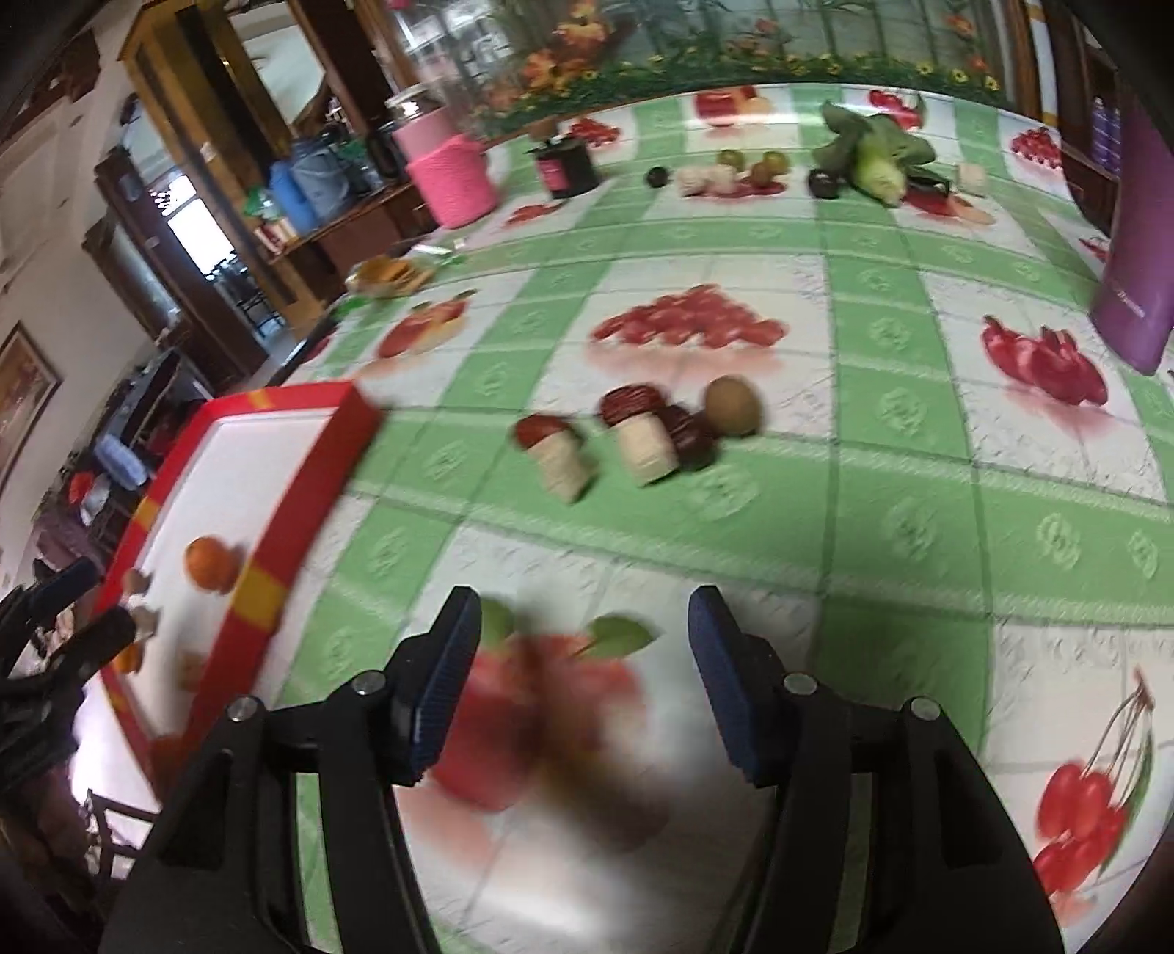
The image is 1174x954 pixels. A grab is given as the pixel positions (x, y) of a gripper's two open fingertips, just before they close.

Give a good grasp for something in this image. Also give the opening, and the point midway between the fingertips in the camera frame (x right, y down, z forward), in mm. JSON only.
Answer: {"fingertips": [[531, 404], [580, 525]], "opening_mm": 71, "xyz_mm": [-12, -11, 175]}

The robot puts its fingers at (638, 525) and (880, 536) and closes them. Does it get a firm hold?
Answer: No

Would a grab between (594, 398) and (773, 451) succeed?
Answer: Yes

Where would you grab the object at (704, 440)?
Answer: [[621, 528], [729, 365]]

